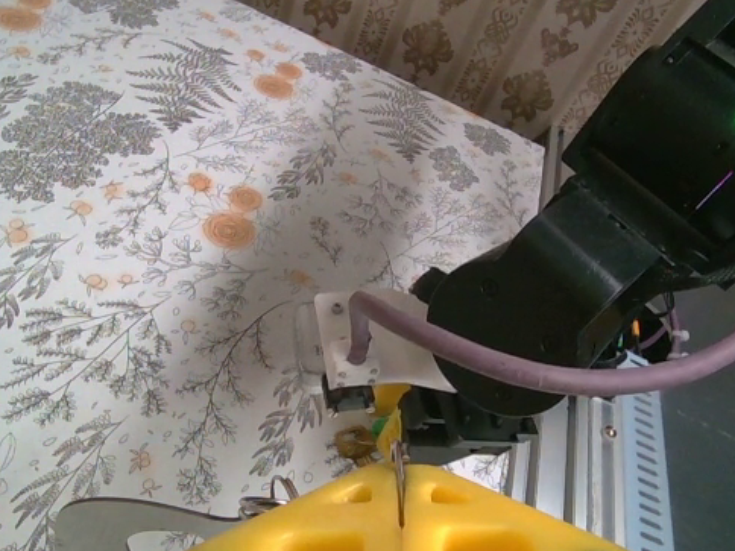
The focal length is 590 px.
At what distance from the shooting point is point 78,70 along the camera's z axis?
53.3 cm

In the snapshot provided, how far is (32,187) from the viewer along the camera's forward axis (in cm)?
43.4

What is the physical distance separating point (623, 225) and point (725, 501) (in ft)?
1.20

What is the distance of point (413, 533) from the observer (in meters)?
0.07

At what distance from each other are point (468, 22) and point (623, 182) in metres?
0.56

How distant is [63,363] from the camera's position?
35.7 centimetres

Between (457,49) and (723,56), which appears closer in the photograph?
(723,56)

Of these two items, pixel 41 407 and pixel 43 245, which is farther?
pixel 43 245

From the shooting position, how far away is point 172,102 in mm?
547

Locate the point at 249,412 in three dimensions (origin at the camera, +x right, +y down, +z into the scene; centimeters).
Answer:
(-7.4, 8.6, 37.5)

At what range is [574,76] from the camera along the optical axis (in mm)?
714

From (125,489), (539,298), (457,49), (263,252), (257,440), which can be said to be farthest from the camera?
(457,49)

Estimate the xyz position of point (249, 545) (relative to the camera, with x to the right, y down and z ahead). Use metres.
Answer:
(-0.014, 0.031, 0.068)

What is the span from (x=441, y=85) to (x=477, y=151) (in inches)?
6.18

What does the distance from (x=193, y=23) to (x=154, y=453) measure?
48.8 cm

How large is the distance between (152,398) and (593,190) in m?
0.28

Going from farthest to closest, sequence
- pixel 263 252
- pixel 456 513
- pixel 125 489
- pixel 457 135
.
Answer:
pixel 457 135 → pixel 263 252 → pixel 125 489 → pixel 456 513

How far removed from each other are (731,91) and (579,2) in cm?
53.4

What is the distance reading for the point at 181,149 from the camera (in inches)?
20.09

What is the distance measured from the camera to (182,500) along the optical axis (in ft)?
1.08

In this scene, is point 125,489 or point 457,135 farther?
point 457,135

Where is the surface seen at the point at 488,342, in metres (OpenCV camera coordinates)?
(0.042, 0.023, 0.203)

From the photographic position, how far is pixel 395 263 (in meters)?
0.50
